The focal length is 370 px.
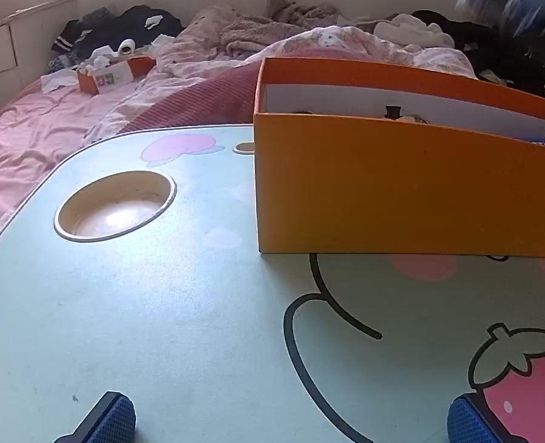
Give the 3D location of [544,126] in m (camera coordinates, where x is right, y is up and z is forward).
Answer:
(0.215, 0.088, 0.237)

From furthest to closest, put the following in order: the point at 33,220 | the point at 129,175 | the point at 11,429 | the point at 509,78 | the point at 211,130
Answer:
the point at 509,78 → the point at 211,130 → the point at 129,175 → the point at 33,220 → the point at 11,429

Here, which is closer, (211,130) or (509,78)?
(211,130)

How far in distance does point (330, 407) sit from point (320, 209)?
0.256ft

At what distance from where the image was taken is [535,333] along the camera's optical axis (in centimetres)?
12.7

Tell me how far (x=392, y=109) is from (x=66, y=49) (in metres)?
1.275

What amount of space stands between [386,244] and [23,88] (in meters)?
1.306

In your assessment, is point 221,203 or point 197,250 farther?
point 221,203

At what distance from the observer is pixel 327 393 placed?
0.361ft

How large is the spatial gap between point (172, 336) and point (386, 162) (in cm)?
10.3

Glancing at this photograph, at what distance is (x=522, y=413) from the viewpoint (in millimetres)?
98

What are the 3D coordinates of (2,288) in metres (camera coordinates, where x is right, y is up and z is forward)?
(-0.135, -0.026, 0.148)

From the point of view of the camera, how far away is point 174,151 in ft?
0.862

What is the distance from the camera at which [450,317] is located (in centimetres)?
13.6

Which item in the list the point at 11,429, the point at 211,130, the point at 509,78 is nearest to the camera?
the point at 11,429

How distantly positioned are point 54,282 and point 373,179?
0.148 metres

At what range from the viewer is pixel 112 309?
13.9cm

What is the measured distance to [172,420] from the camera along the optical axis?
0.101 m

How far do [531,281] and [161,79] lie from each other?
0.896 m

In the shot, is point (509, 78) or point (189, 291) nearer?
point (189, 291)

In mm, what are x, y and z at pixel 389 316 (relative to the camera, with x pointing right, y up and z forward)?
(46, -36, 137)

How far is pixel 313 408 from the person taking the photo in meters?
0.106

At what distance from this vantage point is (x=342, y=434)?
98mm
